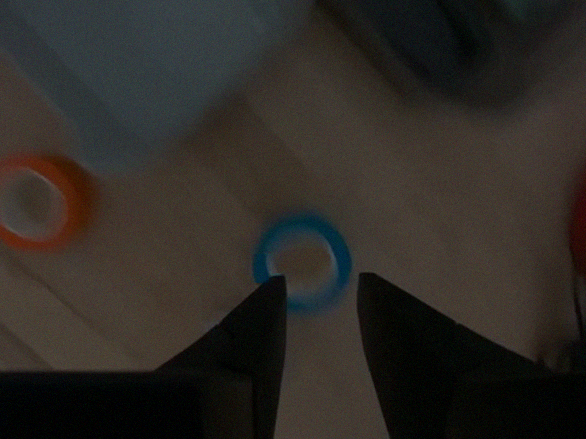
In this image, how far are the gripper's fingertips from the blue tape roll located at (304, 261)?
14.7cm
